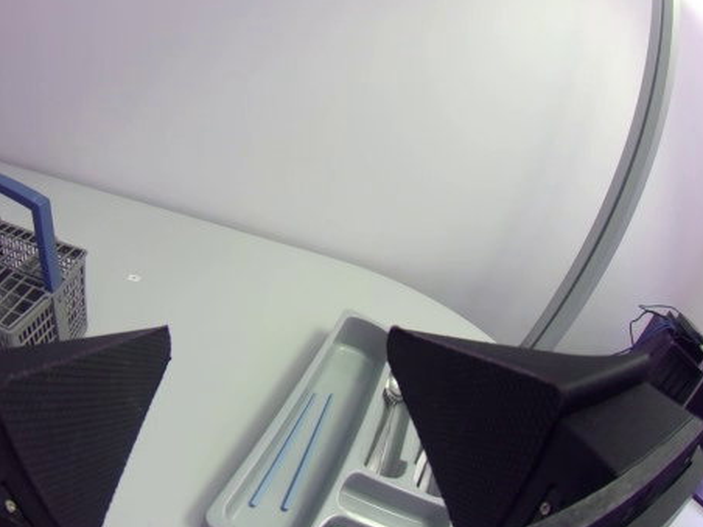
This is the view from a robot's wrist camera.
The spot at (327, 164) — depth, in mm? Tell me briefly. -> The depth is 701 mm.
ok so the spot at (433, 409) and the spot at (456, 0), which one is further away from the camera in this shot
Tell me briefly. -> I'd go with the spot at (456, 0).
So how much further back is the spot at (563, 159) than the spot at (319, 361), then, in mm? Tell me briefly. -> 326 mm behind.
